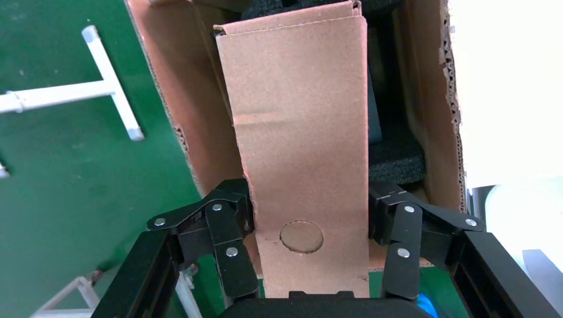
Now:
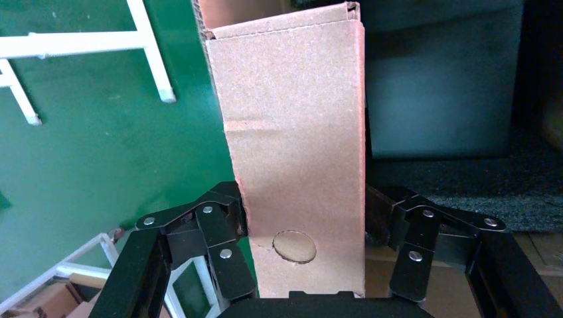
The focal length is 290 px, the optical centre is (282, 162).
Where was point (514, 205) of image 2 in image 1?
[376, 174]
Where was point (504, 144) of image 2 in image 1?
[377, 138]
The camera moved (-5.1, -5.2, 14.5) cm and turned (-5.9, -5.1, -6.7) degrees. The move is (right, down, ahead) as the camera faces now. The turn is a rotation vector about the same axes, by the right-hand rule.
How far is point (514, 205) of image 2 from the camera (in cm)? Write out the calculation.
In image 1: (376, 174)
Lens distortion: small
Corrected for the turn = (376, 174) rotated by (5.9, 5.1, 6.7) degrees = (405, 157)
Shift in x = 405 − 514 = -109 px
Pixels from centre = 405 − 282 = 123 px
Depth = (focal length × move right − pixels from centre × move ahead) / shift = (290 × (-5.1) − 123 × 14.5) / (-109) = (-1479 − 1783.5) / (-109) = -3262.5 / (-109) = 29.9 cm
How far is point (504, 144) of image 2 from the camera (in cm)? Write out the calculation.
In image 1: (377, 138)
Lens distortion: small
Corrected for the turn = (377, 138) rotated by (5.9, 5.1, 6.7) degrees = (412, 120)
Shift in x = 412 − 504 = -92 px
Pixels from centre = 412 − 282 = 130 px
Depth = (focal length × move right − pixels from centre × move ahead) / shift = (290 × (-5.1) − 130 × 14.5) / (-92) = (-1479 − 1885) / (-92) = -3364 / (-92) = 36.6 cm
